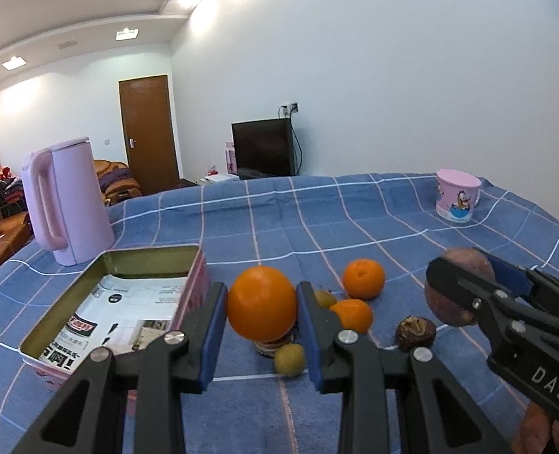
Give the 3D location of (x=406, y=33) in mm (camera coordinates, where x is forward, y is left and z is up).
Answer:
(878, -666, 965)

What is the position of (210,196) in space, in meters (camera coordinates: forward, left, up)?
(0.477, 0.133, 0.060)

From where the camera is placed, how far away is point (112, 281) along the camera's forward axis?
0.936 ft

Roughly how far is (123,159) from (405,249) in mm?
4353

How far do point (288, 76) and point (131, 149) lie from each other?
3.191 m

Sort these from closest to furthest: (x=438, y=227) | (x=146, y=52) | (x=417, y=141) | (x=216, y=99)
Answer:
(x=438, y=227)
(x=417, y=141)
(x=216, y=99)
(x=146, y=52)

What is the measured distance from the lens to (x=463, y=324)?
4.21 inches

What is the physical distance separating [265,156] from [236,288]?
1.888 m

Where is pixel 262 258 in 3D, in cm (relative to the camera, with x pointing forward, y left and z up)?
(34.7, 2.4, -4.3)

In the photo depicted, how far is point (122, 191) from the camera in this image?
2.790 meters

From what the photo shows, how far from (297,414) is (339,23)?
172.7cm

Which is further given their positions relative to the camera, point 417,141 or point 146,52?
point 146,52

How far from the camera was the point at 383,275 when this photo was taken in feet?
0.822

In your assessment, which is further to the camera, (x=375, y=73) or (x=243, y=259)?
(x=375, y=73)

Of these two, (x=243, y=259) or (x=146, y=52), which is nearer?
(x=243, y=259)

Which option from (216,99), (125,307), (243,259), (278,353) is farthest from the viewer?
(216,99)

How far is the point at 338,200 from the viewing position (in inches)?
19.01

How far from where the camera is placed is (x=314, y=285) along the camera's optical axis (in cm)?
28.1

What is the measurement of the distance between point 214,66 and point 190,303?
9.794 ft

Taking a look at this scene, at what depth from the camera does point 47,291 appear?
0.839 ft

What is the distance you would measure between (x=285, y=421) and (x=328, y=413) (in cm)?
3.0

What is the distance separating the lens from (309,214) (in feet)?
1.530

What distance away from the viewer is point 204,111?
290.8 cm
